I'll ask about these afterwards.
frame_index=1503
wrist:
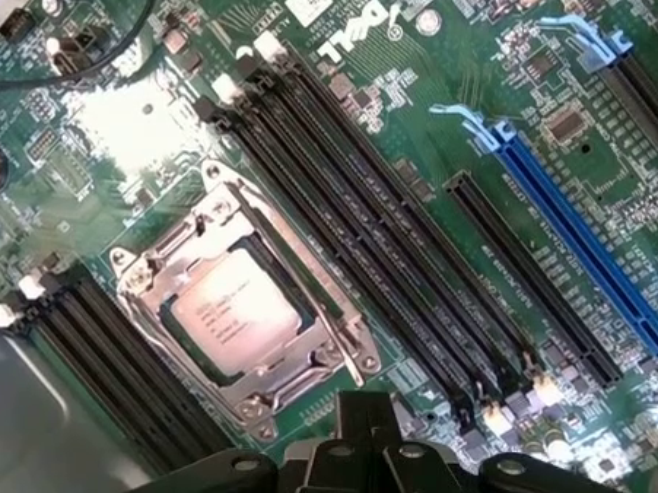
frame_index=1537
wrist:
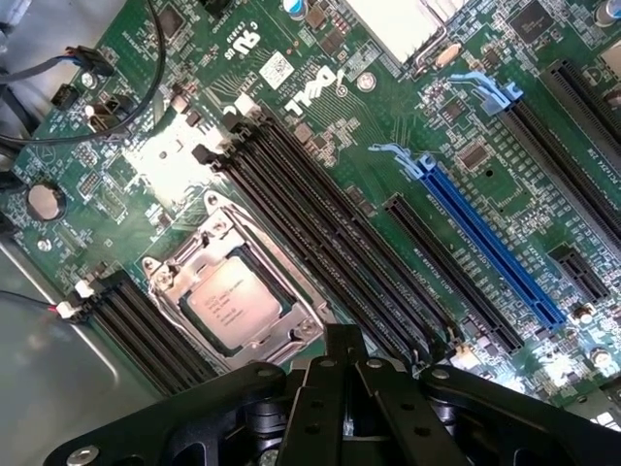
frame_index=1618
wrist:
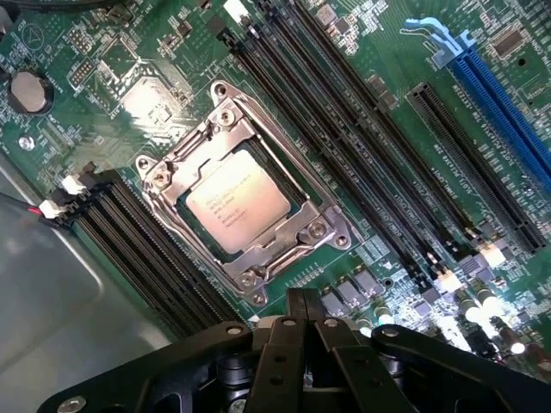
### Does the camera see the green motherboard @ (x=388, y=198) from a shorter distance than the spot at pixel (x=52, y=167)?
yes

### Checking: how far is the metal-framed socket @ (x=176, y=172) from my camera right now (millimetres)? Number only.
171

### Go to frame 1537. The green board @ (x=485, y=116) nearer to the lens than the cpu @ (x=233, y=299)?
yes

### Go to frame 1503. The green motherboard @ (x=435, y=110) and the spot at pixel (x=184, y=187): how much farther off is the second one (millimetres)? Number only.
42

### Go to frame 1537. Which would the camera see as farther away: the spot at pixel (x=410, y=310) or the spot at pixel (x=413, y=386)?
spot at pixel (x=410, y=310)

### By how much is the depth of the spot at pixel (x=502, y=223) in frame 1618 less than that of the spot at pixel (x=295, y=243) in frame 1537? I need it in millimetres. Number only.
34

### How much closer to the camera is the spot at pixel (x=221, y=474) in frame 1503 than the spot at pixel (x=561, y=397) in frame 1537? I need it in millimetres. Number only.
84

